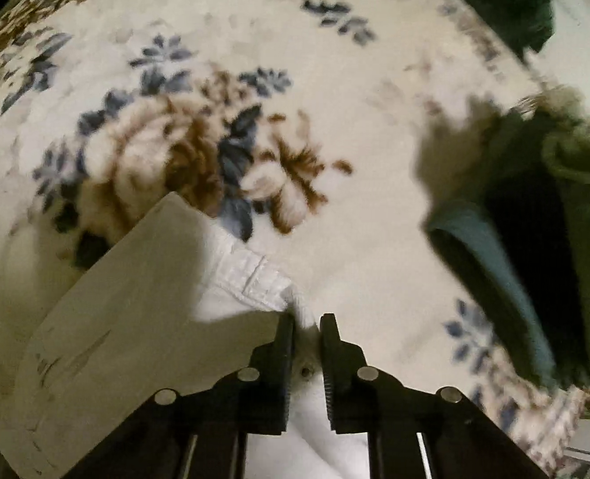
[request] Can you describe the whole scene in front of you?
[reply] My black two-fingered gripper is reaching over a cream fabric surface printed with brown and blue flowers. A piece of white cloth lies beneath and between my gripper fingers. On the right there is some dark green and black fabric.
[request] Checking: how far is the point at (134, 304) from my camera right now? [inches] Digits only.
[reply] 5.0
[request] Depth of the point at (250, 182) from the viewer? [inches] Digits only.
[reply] 8.5
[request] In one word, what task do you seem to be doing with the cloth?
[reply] Folding, perhaps.
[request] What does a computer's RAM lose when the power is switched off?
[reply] The data stored in it.
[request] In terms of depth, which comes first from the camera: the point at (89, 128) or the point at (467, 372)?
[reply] point at (89, 128)
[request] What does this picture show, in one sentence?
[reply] It shows a black gripper at a piece of white cloth lying on a floral-patterned fabric, with darker fabric off to the right.
